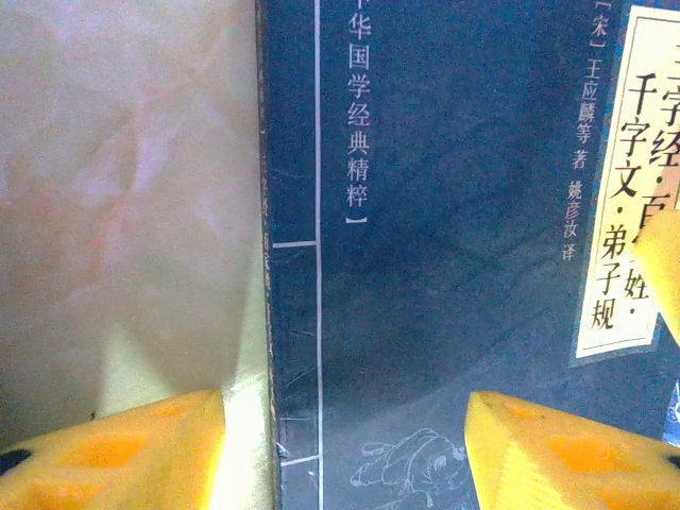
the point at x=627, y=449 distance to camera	2.6 inches
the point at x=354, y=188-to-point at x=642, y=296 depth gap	1.4 inches
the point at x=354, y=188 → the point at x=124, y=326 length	2.1 inches
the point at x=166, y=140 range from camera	3.1 inches
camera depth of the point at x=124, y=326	3.3 inches
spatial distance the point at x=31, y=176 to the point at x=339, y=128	2.2 inches
